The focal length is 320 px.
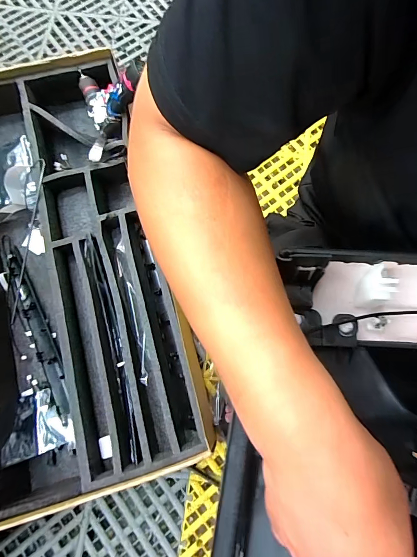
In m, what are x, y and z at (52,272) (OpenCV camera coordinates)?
(-0.313, -0.017, 0.733)

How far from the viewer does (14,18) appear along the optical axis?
1054 millimetres

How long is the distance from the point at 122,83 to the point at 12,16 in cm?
66.5

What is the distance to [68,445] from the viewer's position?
0.732 metres

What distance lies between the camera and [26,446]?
74.0 cm

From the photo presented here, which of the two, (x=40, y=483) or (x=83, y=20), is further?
(x=83, y=20)

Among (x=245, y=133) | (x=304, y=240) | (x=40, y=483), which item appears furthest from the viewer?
(x=40, y=483)

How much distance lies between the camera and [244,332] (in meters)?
0.181

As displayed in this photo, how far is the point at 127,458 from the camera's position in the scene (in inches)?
25.74

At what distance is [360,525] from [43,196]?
32.30 inches

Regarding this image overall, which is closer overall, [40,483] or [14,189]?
[40,483]

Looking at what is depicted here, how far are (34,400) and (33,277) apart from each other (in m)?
0.275

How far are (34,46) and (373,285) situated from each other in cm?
124.2

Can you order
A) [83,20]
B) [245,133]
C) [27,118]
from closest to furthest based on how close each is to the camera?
[245,133], [27,118], [83,20]

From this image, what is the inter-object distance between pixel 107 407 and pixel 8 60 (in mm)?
1046

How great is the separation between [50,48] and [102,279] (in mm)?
801

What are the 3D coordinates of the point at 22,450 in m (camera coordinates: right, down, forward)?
(-0.357, 0.338, 0.724)

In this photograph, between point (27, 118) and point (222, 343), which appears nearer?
point (222, 343)

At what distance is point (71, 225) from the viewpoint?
32.11 inches

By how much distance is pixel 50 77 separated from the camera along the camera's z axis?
847 millimetres

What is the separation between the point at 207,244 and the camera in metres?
0.193

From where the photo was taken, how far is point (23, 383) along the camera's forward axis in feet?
2.566

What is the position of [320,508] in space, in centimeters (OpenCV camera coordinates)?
(6.1, 11.9, 16.7)
